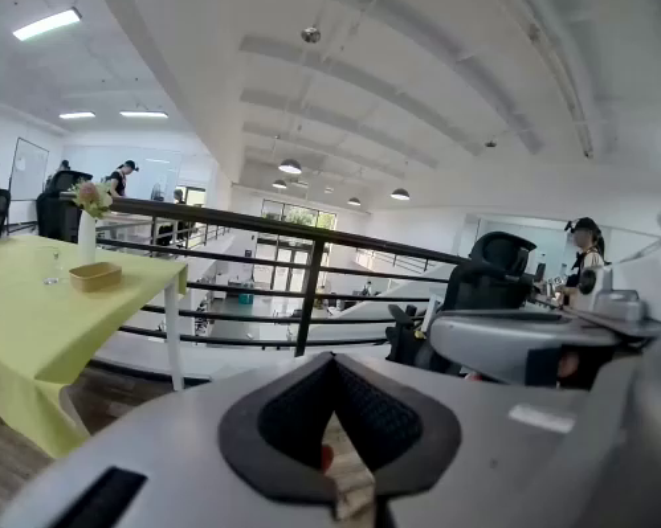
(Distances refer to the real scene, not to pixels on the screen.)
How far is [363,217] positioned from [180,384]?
7.29m

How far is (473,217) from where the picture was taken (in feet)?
17.24

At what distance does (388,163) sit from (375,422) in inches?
264.01

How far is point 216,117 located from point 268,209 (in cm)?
431.4

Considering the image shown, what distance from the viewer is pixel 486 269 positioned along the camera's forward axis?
0.70 meters

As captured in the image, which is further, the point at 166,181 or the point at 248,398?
the point at 166,181

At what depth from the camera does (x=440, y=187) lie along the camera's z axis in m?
5.25

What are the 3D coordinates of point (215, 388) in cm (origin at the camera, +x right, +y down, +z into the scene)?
(-4.6, 5.1, 6.7)

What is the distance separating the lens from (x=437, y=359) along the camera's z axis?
84.1cm

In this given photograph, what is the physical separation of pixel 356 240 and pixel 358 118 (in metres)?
4.16

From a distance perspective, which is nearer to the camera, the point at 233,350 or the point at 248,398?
the point at 248,398

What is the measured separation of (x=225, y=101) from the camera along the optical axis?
2767 millimetres

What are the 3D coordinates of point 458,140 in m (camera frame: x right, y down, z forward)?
(2.989, -2.814, 3.695)

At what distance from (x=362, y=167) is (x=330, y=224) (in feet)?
7.72

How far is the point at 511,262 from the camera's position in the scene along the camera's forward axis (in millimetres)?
686

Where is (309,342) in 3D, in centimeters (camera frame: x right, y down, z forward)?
(-14.1, 52.9, 129.7)

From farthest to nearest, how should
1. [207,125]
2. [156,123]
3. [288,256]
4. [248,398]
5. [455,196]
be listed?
[288,256], [455,196], [156,123], [207,125], [248,398]

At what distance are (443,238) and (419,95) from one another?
3.94 m

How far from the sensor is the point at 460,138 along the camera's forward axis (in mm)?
3625

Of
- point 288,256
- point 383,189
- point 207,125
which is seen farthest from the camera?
point 288,256

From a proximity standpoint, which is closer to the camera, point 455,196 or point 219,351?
point 219,351

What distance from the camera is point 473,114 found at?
2.77 metres

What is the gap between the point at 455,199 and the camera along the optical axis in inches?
195.04
